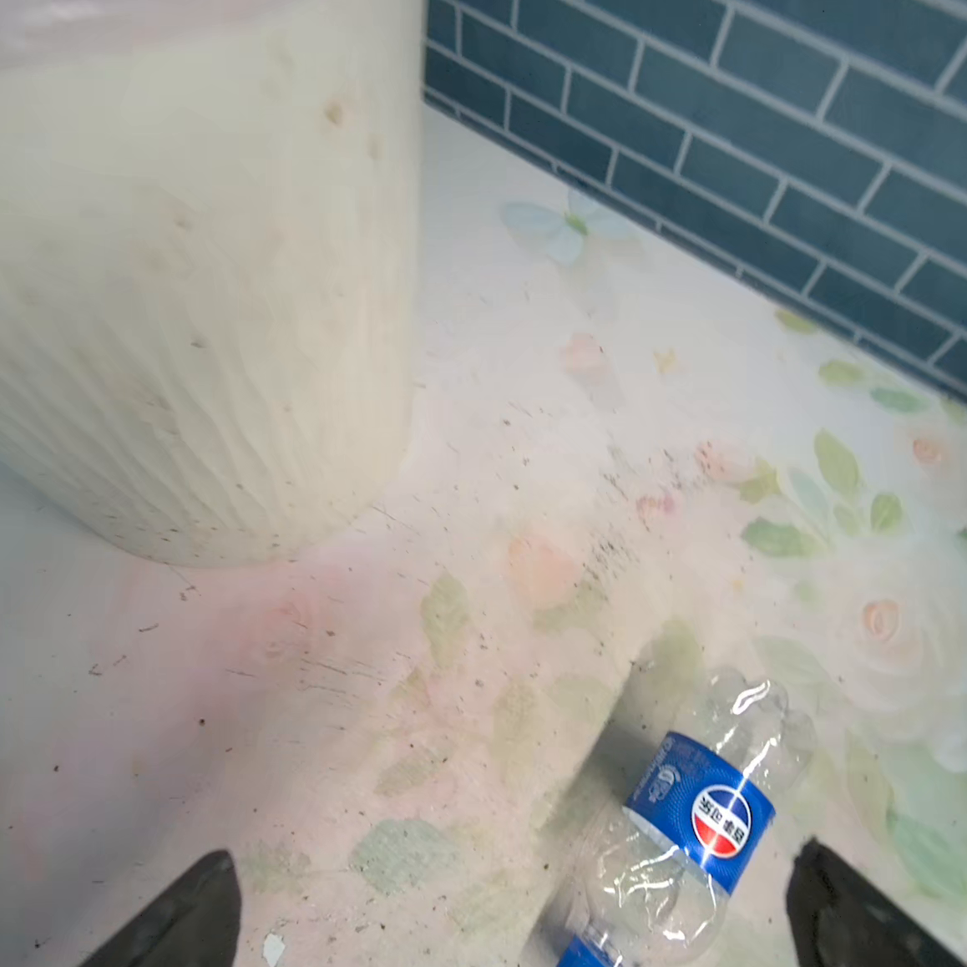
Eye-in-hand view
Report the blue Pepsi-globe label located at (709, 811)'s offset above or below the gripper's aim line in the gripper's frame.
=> down 12.2 centimetres
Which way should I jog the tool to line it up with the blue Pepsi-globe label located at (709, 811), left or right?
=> right
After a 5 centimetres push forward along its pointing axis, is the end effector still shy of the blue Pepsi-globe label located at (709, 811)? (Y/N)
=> Y
